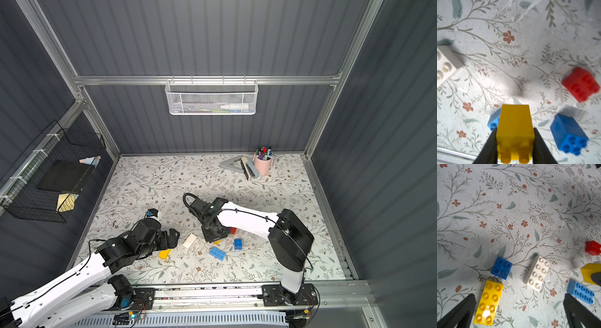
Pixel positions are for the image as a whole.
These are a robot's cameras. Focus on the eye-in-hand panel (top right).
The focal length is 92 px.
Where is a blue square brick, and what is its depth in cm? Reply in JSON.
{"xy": [568, 133], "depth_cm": 12.7}
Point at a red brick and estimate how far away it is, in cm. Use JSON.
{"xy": [581, 84], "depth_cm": 11.9}
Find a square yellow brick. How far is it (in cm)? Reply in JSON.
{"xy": [515, 127], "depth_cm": 8.1}
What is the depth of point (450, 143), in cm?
18.6
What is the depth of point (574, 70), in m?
0.131
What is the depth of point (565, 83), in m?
0.129
